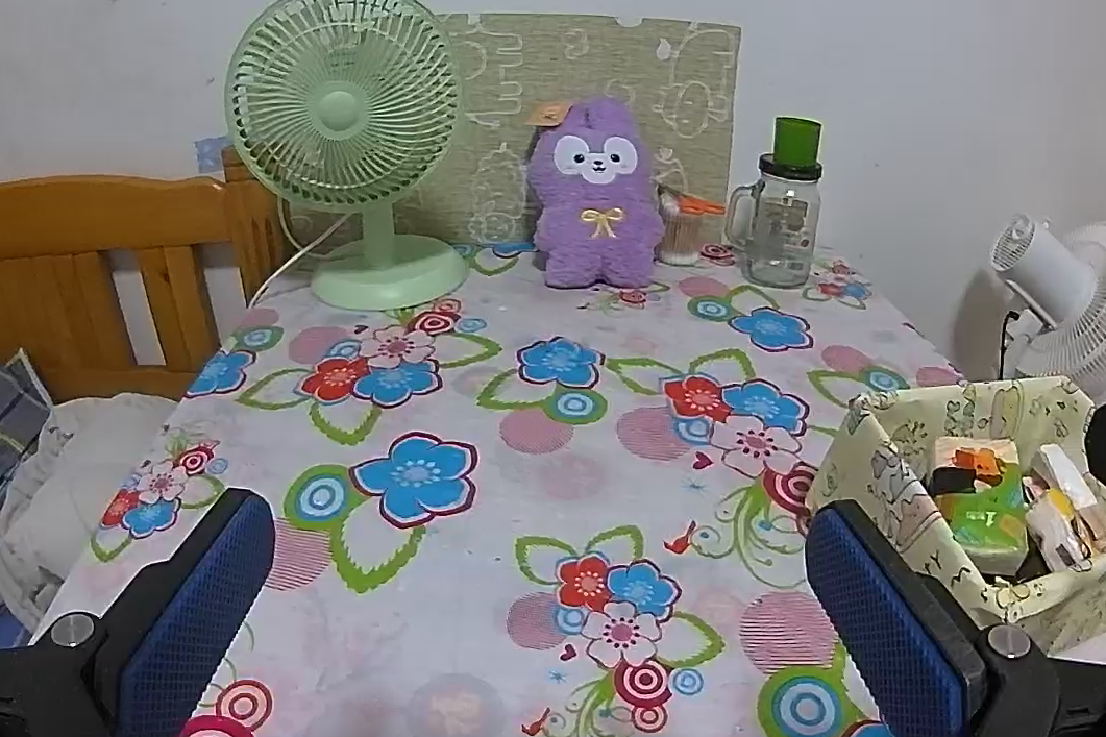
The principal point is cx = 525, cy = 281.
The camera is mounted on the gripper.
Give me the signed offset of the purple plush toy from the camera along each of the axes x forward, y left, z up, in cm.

(67.0, -5.7, 15.2)

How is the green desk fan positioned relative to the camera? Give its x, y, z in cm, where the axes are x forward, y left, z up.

(49.5, 16.2, 17.7)

